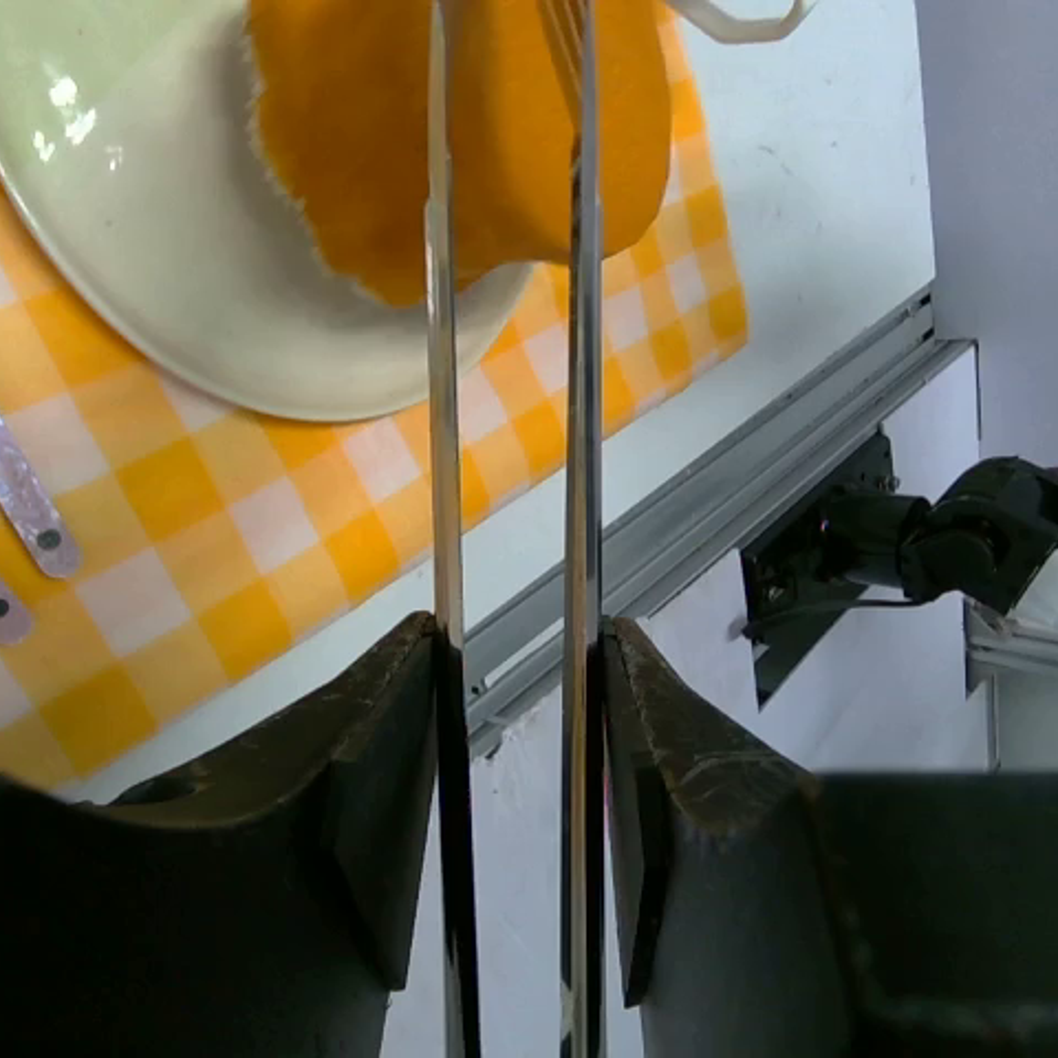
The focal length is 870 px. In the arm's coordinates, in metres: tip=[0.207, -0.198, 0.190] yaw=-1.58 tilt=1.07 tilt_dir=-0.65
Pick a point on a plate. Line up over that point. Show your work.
Plate: pixel (111, 104)
Spot straight below the gripper: (133, 551)
Offset right in the picture ≈ -0.003 m
Offset up in the picture ≈ 0.128 m
Picture right, in the arm's axes = (cos(yaw), sin(yaw)) = (cos(-1.58), sin(-1.58)) = (-0.009, -1.000)
Picture up, in the arm's axes = (-sin(yaw), cos(yaw)) = (1.000, -0.009)
Move = offset right × picture right + offset up × picture up = -0.003 × (-0.009, -1.000) + 0.128 × (1.000, -0.009) = (0.128, 0.002) m
New position = tip + move = (0.207, -0.198) + (0.128, 0.002) = (0.335, -0.196) m
Length of the move = √(0.128² + 0.002²) = 0.128 m
Lined up before moving (within 0.02 m)? 0.128 ≥ 0.02, so no
